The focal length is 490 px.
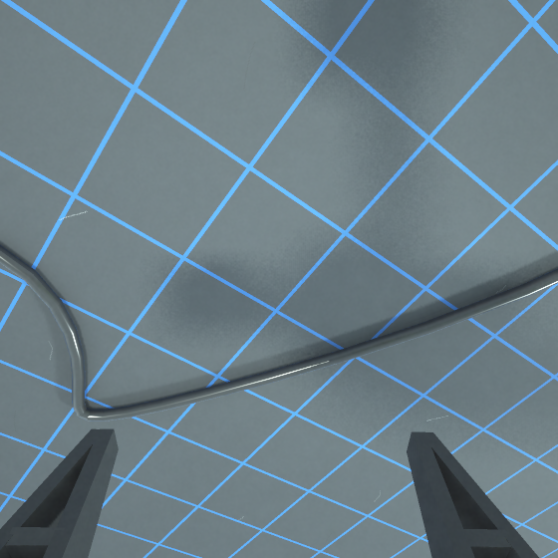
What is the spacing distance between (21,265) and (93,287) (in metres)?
0.027

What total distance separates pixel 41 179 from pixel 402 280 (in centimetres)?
14.4

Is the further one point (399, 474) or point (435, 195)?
point (399, 474)

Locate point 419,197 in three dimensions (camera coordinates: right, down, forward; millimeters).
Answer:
(53, -31, 184)

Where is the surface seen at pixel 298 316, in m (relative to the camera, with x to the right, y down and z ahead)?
(0.008, 0.016, 0.211)

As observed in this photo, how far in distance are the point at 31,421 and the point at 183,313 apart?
10.1 cm

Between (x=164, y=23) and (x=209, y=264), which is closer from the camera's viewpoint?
(x=164, y=23)

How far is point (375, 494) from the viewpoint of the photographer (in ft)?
0.927

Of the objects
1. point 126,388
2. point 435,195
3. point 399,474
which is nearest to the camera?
point 435,195

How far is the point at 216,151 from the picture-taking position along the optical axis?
0.560ft

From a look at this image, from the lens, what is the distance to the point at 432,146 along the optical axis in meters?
0.174

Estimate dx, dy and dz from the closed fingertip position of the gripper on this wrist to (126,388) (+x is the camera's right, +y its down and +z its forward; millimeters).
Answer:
(-68, 17, 126)

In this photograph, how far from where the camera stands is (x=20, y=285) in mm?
195

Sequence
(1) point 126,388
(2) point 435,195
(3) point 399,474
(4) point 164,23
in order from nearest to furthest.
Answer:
(4) point 164,23
(2) point 435,195
(1) point 126,388
(3) point 399,474

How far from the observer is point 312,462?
0.867 feet

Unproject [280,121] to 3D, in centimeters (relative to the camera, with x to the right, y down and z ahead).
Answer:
(0.1, -5.4, 16.6)

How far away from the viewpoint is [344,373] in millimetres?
230

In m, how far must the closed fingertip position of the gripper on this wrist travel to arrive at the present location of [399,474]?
0.201

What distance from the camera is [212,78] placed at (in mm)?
158

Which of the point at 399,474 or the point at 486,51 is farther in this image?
the point at 399,474

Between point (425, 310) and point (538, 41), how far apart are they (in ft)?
0.354

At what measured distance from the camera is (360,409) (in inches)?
9.60

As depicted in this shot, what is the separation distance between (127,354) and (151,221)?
0.221 feet

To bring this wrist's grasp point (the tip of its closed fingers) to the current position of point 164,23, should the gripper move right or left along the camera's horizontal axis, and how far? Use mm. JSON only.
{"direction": "left", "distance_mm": 32}

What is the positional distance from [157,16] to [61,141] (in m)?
0.053

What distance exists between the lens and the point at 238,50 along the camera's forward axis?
154 mm

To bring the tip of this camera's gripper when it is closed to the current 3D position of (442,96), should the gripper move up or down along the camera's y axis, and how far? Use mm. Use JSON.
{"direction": "up", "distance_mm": 95}
